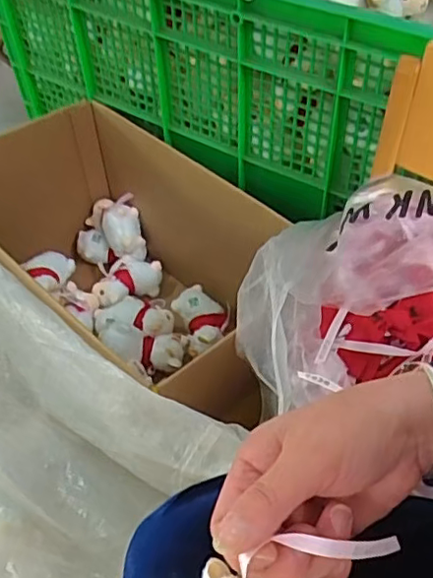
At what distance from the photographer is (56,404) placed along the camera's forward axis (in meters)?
0.736

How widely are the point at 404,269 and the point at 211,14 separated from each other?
0.405 meters

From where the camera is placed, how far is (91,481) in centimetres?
70.4

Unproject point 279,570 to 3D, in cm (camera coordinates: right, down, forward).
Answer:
(2.9, 13.1, 26.7)

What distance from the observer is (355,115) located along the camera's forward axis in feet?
2.403

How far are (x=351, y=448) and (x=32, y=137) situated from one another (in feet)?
2.746

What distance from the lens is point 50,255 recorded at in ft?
3.331

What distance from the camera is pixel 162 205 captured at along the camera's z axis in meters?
1.017

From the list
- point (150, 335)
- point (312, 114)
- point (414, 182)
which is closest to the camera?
point (414, 182)

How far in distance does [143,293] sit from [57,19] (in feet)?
1.463

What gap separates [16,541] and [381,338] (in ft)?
1.590

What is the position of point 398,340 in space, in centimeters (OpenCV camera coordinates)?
(19.0, 5.4, 61.1)

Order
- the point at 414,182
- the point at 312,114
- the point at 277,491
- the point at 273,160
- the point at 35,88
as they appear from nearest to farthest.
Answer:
the point at 277,491 < the point at 414,182 < the point at 312,114 < the point at 273,160 < the point at 35,88

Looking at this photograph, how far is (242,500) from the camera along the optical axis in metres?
0.268

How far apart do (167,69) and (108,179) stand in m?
0.276

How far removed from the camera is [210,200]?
89.3 cm

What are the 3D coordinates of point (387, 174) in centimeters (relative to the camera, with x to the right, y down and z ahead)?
(18.5, -12.3, 64.1)

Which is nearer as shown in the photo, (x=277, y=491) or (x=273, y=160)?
(x=277, y=491)

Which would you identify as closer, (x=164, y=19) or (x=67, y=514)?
(x=67, y=514)

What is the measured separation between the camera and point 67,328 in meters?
0.674

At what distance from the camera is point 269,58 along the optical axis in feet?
2.483

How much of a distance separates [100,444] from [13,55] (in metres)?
0.708

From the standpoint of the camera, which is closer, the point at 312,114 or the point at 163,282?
the point at 312,114
